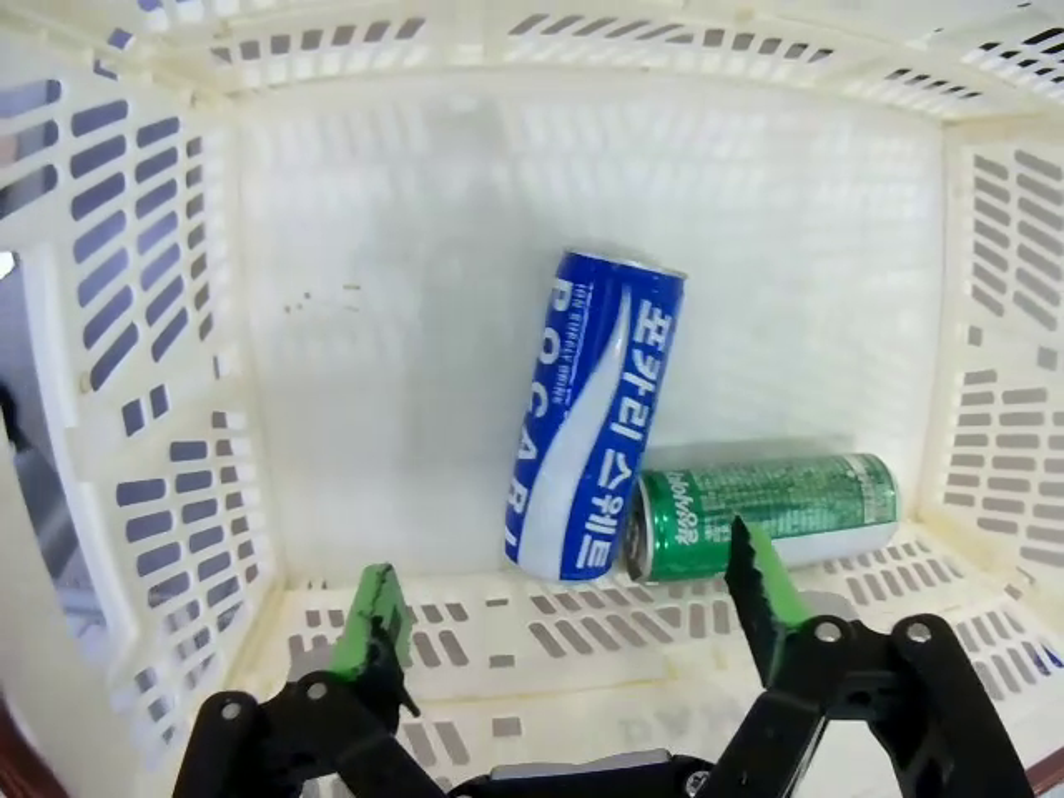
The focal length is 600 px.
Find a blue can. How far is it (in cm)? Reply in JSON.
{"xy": [615, 308], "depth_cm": 21.3}
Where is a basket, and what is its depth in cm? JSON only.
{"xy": [290, 216], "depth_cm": 23.9}
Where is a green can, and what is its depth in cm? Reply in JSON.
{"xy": [825, 507], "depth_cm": 25.2}
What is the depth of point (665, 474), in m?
0.268
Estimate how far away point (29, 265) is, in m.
0.105
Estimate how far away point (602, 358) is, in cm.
21.7
